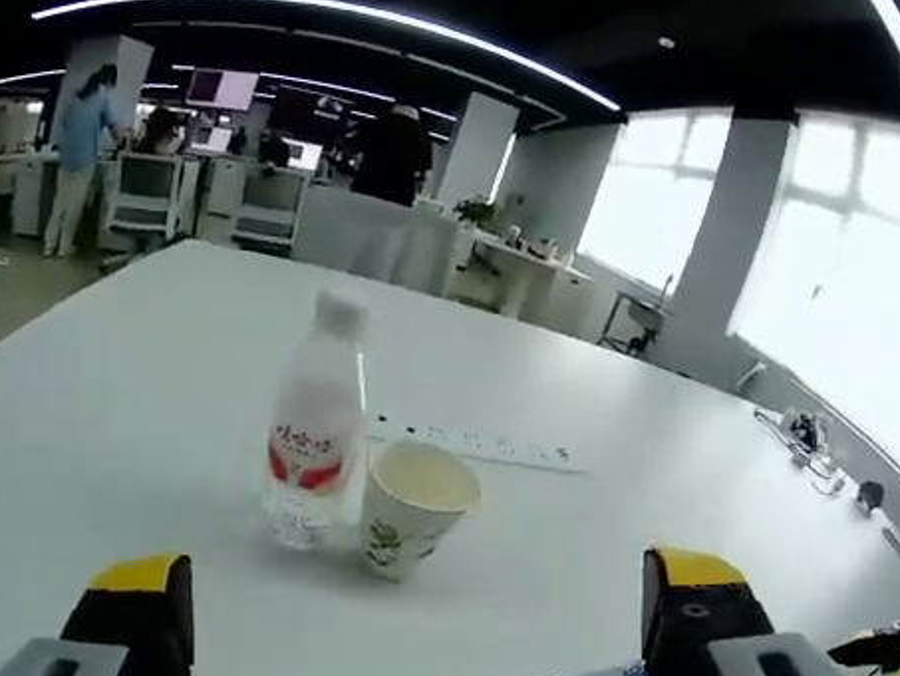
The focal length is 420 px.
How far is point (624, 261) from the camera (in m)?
3.39
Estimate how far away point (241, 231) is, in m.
2.42
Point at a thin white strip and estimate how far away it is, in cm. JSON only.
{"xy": [432, 28], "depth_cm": 299.3}
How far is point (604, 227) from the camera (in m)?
3.74
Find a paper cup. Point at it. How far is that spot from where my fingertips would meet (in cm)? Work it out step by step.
Where the fingertips would meet: pixel (410, 535), depth: about 12.4 cm
Paper cup: pixel (418, 488), depth: about 26.8 cm
Forward = object depth - fingertip depth = 26.8 - 12.4 = 14.4 cm
Right of the fingertips: about 0.2 cm
Down from the fingertips: about 2.5 cm
Straight-line distance = sqrt(forward^2 + right^2 + down^2) = sqrt(14.4^2 + 0.2^2 + 2.5^2) = 14.6 cm
